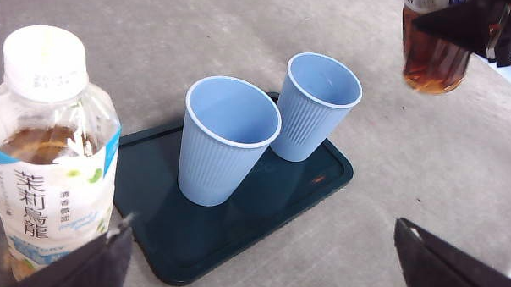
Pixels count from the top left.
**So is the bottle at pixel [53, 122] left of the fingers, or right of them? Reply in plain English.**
To bring the tool in line with the bottle at pixel [53, 122], nudge it left.

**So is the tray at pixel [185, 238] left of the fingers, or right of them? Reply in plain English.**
To bring the tool in line with the tray, nudge it left.

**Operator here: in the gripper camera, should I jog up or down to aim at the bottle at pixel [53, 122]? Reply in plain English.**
The gripper, to aim squarely at the bottle at pixel [53, 122], must move in the image up.

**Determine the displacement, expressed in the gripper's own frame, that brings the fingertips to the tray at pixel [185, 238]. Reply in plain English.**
The fingertips will meet the tray at pixel [185, 238] after a gripper-frame move of 7.2 cm to the left, 13.5 cm down and 19.0 cm forward.

